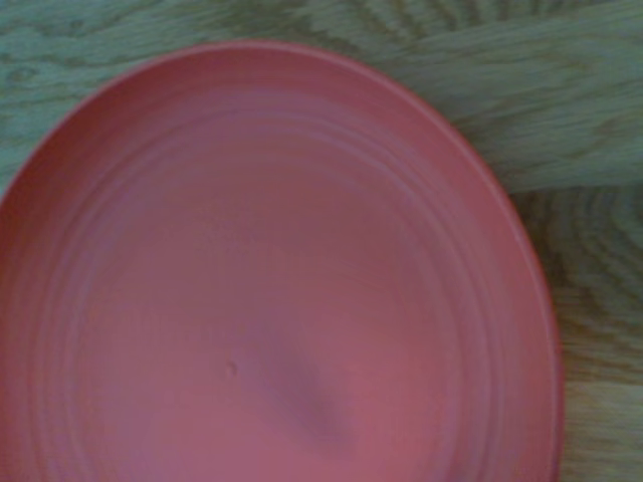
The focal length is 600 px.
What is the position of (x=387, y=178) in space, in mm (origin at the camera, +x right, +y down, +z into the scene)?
(17, -20, 180)

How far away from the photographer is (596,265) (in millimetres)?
166

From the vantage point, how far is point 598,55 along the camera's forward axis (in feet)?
0.547

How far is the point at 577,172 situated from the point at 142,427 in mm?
162

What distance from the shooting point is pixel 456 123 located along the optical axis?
0.585 ft

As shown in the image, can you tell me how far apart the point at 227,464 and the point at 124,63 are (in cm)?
14.6

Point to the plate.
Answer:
[271, 280]

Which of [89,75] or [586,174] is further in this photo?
[89,75]

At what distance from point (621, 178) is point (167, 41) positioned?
0.512 feet

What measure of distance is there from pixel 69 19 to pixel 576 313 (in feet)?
0.687

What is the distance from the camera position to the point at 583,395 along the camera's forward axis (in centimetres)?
16.6

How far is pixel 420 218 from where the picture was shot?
17.7 centimetres

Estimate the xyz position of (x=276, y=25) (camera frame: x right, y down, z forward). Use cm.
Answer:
(-1.8, -7.3, 20.2)

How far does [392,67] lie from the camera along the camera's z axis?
18.7cm

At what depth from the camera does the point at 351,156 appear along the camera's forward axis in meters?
0.184

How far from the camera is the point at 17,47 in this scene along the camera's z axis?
24.3 cm

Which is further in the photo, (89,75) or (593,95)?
(89,75)
